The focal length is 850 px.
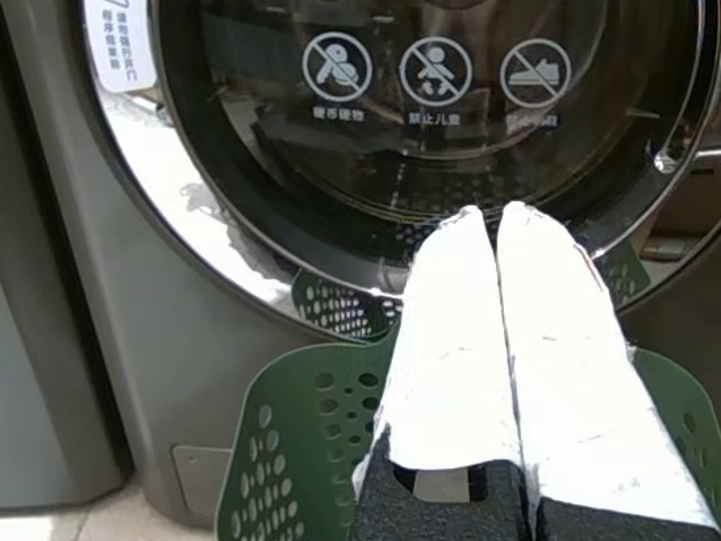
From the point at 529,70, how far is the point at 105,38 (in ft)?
1.019

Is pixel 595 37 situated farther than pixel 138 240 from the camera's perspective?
No

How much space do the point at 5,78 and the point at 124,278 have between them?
194 mm

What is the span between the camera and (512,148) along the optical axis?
649 millimetres

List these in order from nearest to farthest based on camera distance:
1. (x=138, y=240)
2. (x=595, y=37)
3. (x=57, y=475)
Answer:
(x=595, y=37) → (x=138, y=240) → (x=57, y=475)

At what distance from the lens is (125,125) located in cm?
66.9

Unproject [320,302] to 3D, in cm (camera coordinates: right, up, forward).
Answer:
(-3.6, -2.7, 73.2)

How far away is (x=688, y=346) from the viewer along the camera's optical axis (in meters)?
0.741

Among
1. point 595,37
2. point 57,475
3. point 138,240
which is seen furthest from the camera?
point 57,475

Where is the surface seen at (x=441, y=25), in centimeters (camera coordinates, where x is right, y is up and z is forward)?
(5.6, 17.6, 60.5)

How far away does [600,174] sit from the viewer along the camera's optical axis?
65.7 cm

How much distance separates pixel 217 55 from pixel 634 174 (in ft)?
1.087

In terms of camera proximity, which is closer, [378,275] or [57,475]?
[378,275]

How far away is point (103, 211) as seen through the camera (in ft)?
2.395

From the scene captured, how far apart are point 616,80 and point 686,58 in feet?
0.170

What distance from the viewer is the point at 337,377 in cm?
76.1

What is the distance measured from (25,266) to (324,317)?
0.962ft

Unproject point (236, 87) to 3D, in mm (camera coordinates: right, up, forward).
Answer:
(-95, 138, 647)

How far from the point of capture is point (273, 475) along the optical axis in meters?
0.742

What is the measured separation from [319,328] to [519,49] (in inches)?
11.59

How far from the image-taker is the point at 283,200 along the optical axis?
0.691 metres

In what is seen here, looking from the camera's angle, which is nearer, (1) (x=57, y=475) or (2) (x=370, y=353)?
(2) (x=370, y=353)

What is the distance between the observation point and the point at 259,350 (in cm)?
78.3
